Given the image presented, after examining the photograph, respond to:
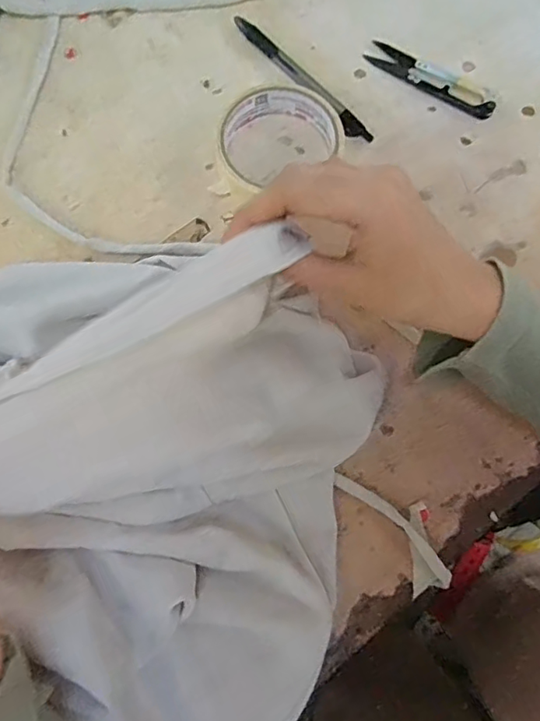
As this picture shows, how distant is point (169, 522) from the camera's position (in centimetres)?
30.5

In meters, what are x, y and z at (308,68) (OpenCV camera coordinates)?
(0.029, -0.219, 0.403)

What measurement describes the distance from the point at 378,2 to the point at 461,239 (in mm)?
207

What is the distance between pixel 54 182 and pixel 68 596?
273 mm

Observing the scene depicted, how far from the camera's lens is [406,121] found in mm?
393

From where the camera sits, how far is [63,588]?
288 mm

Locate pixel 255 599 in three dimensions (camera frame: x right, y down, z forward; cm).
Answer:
(-0.8, 13.6, 30.6)

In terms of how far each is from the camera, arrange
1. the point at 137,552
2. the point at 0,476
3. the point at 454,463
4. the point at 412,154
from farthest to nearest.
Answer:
the point at 412,154, the point at 454,463, the point at 137,552, the point at 0,476

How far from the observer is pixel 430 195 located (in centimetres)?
38.0

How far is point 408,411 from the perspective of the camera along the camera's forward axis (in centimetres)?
34.8

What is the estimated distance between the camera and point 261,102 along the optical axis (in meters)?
0.381

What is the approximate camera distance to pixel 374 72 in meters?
0.403

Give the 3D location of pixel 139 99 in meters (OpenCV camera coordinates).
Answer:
(-0.098, -0.196, 0.402)

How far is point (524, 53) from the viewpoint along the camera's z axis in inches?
16.13

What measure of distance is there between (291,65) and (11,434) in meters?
0.339

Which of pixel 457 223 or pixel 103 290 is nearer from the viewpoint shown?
pixel 103 290

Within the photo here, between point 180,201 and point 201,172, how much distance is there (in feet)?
0.088

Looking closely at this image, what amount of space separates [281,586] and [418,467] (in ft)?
0.370

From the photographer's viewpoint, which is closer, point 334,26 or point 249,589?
point 249,589

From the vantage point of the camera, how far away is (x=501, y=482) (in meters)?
0.337

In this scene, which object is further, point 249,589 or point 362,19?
point 362,19

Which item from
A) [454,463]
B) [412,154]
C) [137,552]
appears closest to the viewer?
[137,552]

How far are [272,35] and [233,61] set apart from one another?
39 millimetres
